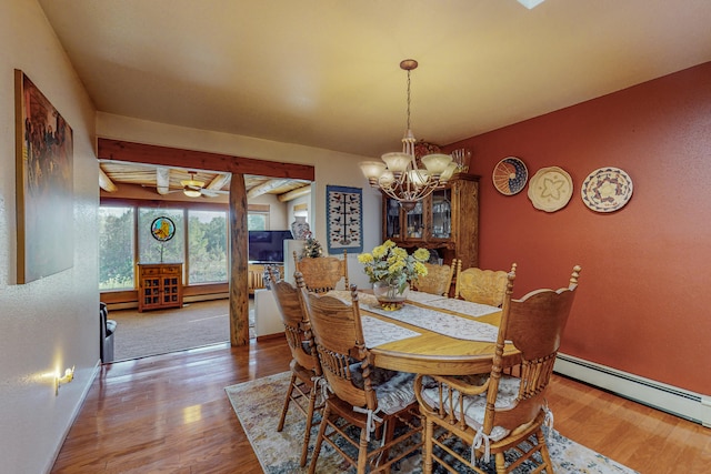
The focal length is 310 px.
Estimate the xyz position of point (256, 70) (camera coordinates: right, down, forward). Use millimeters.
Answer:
(-738, -1236, 2297)

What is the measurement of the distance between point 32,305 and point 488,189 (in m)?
3.95

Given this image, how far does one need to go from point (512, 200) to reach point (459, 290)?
4.57 feet

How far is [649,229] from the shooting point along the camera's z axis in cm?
248

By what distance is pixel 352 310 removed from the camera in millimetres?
1367

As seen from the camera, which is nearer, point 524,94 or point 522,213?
point 524,94

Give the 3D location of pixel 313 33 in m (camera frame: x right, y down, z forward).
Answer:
(-0.25, -1.24, 1.89)

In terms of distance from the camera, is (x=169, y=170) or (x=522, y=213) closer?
(x=522, y=213)

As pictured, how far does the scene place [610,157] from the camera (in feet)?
8.78

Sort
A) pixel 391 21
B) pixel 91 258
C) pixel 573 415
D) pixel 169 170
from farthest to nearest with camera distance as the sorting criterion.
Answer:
pixel 169 170 → pixel 91 258 → pixel 573 415 → pixel 391 21

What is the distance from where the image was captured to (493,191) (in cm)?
363

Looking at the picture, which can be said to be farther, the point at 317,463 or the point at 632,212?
the point at 632,212

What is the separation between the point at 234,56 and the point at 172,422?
2613mm

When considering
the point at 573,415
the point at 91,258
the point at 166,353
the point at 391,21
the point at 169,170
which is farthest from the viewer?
the point at 169,170

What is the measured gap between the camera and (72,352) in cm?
223

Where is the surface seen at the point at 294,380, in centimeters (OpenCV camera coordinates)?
(-42, 99, 213)

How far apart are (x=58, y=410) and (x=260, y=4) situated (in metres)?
2.66

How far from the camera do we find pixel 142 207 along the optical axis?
20.7 feet

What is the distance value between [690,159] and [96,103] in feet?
16.3

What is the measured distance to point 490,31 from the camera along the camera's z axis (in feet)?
6.13

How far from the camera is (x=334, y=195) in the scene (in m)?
4.48

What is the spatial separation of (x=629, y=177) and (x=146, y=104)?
4295 millimetres

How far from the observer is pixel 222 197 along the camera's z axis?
7020mm
